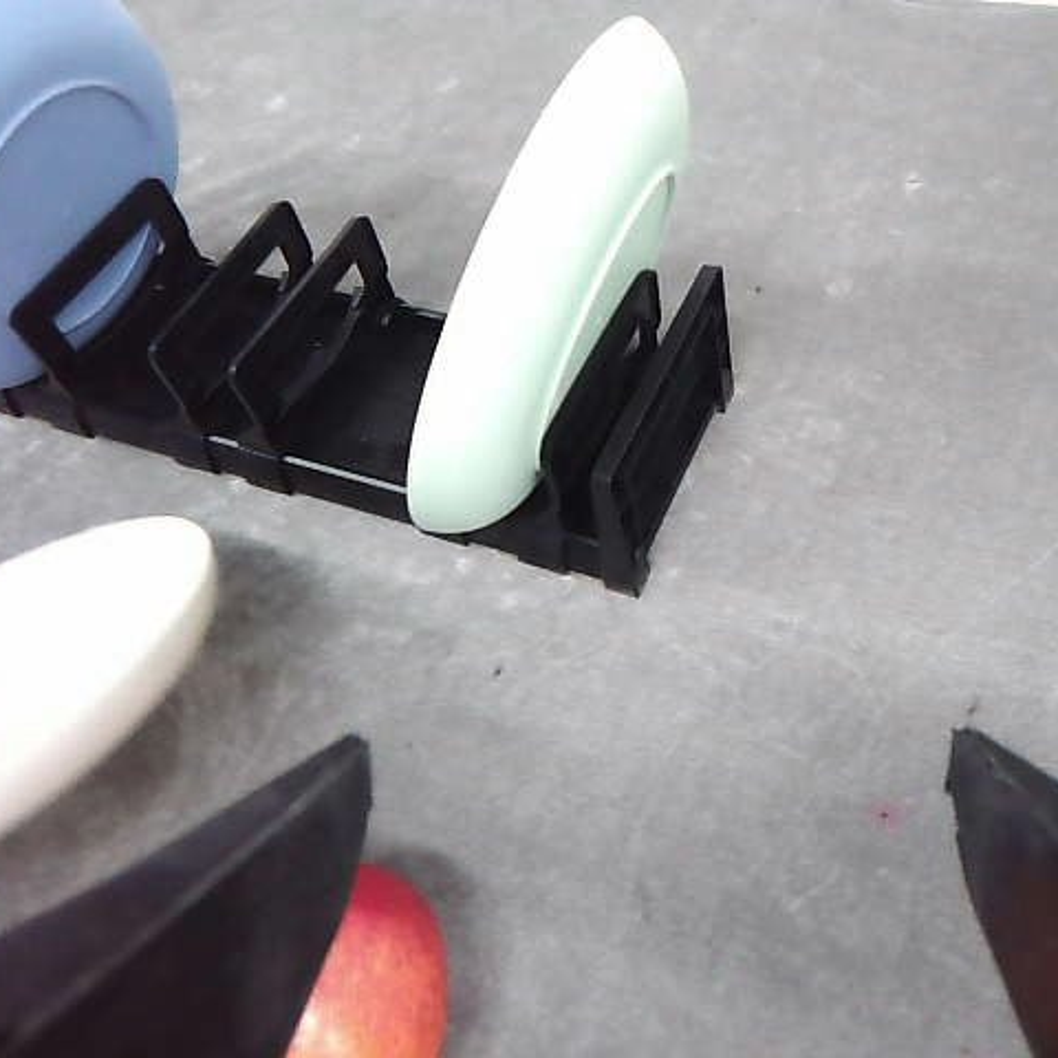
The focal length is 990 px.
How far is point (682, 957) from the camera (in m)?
0.33
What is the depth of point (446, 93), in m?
0.65
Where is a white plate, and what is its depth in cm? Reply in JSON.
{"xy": [576, 221], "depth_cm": 29.5}
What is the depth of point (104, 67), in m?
0.43
